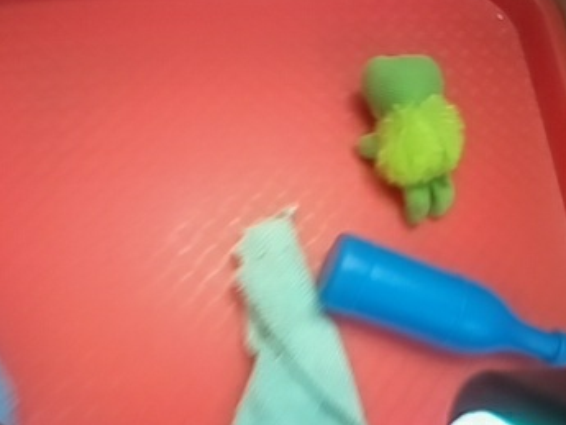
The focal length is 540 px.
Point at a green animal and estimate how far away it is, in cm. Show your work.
Location: (415, 145)
Edges: (410, 56), (410, 223)
Apparent size = 223 − 56 = 167 px
Physical size ≈ 7.7 cm
Distance = focal length × physical size / apparent size = 540 × 7.7 / 167 = 24.9 cm
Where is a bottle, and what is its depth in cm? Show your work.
Location: (371, 284)
Edges: (436, 346), (460, 276)
Apparent size = √((460 − 436)² + (346 − 276)²) = 74 px
Physical size ≈ 3.0 cm
Distance = focal length × physical size / apparent size = 540 × 3.0 / 74 = 21.9 cm
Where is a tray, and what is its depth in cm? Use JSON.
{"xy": [54, 130], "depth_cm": 25.4}
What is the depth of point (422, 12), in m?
0.28
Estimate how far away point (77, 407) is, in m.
0.23
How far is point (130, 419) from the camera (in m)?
0.23
